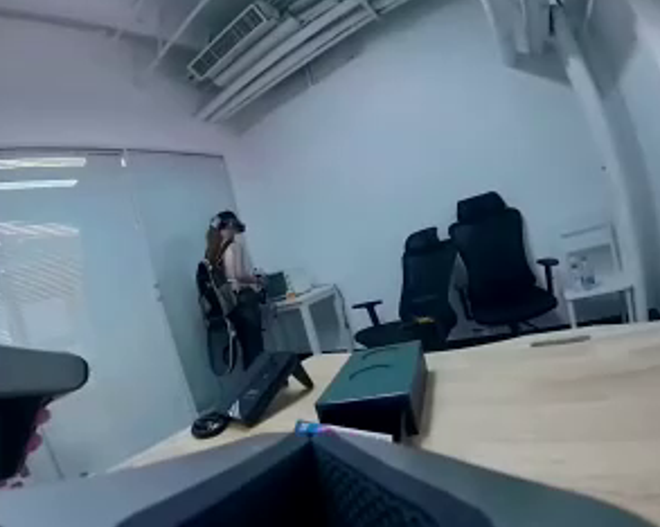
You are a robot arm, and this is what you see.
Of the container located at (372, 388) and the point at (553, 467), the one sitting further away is the container located at (372, 388).
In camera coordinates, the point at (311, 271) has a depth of 11.1 feet.
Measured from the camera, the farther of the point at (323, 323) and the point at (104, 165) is the point at (323, 323).
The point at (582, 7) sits 4.7 feet from the camera.
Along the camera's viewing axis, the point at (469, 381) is 1.9 feet out.
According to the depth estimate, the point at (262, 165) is 11.6 feet from the camera.
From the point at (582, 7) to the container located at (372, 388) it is 7.7 feet.
